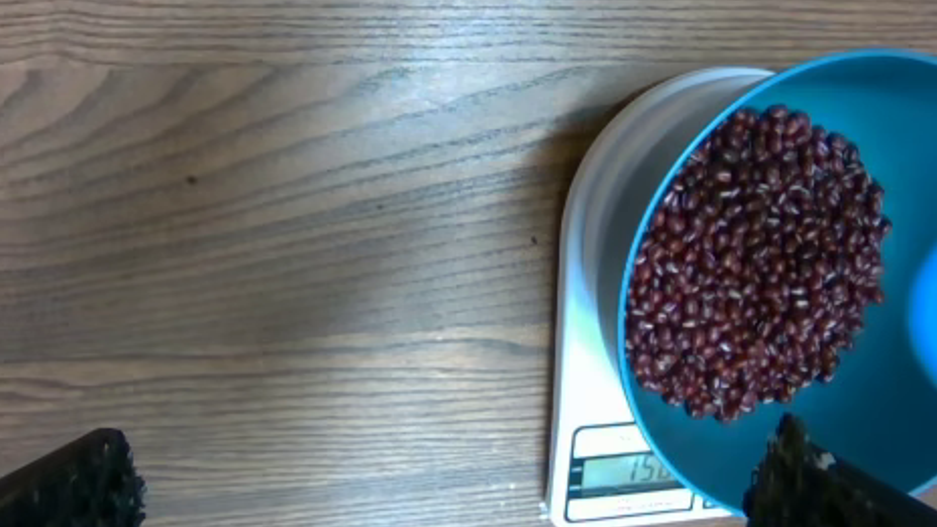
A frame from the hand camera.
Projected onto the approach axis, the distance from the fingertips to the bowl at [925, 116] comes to 16.5 centimetres.
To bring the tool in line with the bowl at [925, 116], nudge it right.
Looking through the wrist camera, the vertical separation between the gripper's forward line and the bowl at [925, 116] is 0.6 centimetres up.
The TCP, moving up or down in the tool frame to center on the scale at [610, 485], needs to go 17.7 centimetres down.
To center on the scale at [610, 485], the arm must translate right.
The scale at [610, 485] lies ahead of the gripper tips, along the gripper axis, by 16.1 centimetres.
